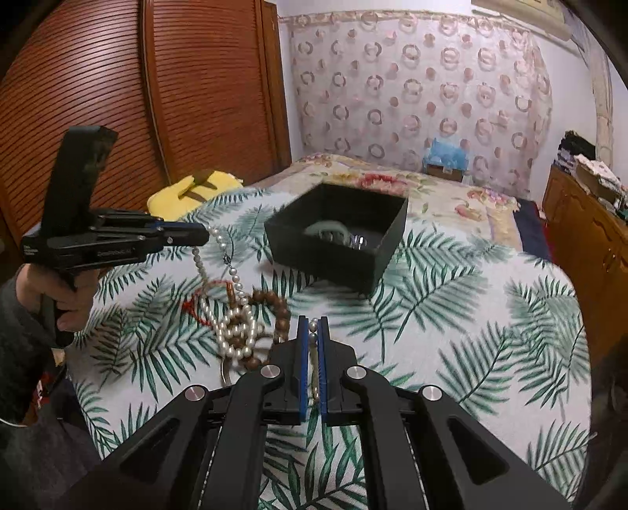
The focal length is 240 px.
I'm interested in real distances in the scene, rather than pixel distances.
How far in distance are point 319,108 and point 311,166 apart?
3.447 feet

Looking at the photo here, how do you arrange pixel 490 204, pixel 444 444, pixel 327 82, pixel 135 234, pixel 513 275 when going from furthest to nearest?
pixel 327 82
pixel 490 204
pixel 513 275
pixel 135 234
pixel 444 444

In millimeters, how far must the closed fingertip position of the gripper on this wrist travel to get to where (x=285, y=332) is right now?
82

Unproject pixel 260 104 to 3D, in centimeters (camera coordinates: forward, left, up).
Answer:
(110.5, 28.8, 88.9)

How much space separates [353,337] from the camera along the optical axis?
20.2 centimetres

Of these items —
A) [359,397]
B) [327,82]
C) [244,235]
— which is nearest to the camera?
[359,397]

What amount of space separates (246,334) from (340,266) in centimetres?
10.7

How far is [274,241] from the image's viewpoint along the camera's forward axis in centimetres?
26.5

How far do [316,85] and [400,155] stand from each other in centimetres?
98.8

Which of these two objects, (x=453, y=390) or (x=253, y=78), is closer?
(x=453, y=390)

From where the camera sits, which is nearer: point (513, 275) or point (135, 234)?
point (135, 234)

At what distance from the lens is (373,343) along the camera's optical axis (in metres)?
0.195

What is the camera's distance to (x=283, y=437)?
0.459 feet

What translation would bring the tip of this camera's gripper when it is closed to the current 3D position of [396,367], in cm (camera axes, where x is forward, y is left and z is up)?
(4.5, -6.6, -4.6)

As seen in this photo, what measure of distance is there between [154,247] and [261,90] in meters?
1.329

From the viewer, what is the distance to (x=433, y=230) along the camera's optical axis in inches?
12.11

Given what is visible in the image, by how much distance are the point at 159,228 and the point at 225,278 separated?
119 millimetres

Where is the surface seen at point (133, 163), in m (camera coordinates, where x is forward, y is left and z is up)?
(0.670, 0.681, 0.383)

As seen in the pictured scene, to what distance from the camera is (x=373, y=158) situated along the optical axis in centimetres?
197.3

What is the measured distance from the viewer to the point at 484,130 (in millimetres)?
1329

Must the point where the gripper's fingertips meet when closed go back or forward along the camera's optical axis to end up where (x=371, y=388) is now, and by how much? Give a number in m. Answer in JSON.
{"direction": "back", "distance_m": 0.060}

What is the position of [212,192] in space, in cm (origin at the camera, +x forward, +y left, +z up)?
(72.0, 32.8, 23.8)

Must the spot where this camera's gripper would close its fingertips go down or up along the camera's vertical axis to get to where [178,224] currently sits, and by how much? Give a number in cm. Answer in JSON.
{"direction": "up", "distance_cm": 7.3}

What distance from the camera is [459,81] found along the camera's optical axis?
1199 mm

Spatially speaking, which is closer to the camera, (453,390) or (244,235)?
(453,390)

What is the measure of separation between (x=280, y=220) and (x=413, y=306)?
0.571ft

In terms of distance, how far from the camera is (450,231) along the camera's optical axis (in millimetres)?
302
